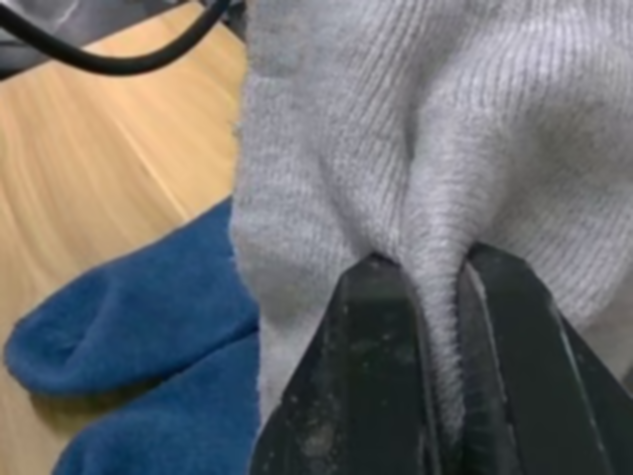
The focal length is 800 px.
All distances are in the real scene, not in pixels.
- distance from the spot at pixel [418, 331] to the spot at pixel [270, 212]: 0.039 m
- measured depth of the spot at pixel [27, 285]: 0.409 m
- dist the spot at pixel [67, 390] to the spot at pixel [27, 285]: 0.095 m
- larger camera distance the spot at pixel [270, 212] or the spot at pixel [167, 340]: the spot at pixel [167, 340]
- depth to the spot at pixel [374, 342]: 0.075 m
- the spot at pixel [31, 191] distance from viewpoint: 0.465 m
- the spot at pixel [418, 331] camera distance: 0.078 m
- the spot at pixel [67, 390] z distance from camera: 0.334 m
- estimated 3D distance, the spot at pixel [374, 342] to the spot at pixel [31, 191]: 0.427 m
